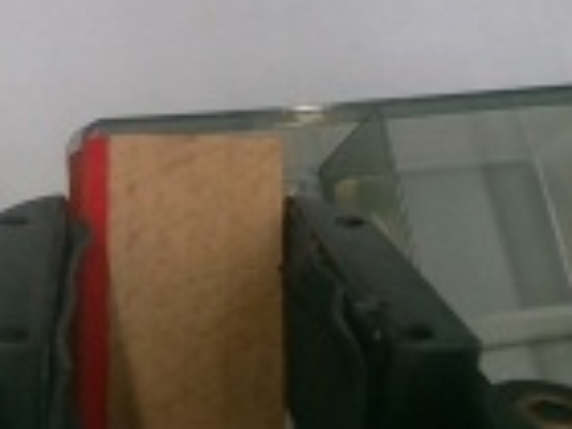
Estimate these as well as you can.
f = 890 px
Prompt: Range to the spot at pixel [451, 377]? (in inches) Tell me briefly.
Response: Somewhere near 2.9 inches.

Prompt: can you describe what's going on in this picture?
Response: two dark gripper fingers are on either side of a tan, cork-like or wood-like piece with a red strip down its left edge. behind it is a clear plastic container with dividers, sitting on a plain pale surface. the image is a bit blurry.

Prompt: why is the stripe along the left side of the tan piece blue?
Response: the stripe is actually red, not blue.

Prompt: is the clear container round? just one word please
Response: no

